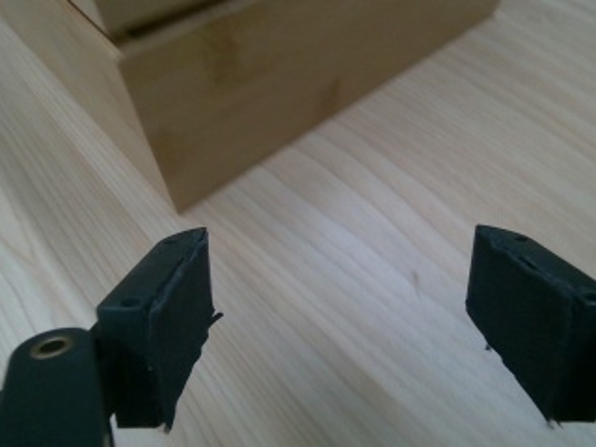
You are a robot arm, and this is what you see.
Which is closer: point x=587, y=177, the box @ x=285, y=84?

box @ x=285, y=84

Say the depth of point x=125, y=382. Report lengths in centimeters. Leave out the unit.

6.7

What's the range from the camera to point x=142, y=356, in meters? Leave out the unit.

0.065

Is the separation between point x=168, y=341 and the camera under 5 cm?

No

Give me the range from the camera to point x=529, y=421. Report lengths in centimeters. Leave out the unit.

12.9

